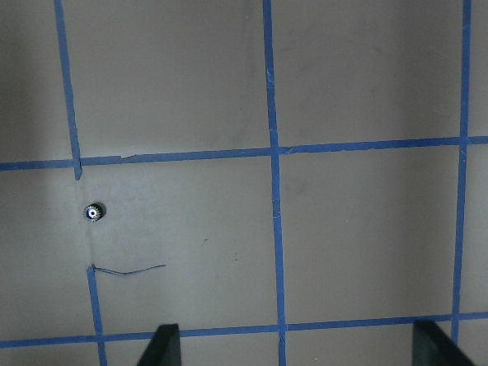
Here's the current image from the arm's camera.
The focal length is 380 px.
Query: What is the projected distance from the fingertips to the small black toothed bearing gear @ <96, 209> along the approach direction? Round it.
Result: 33 cm.
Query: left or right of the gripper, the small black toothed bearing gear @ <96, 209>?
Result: Left.
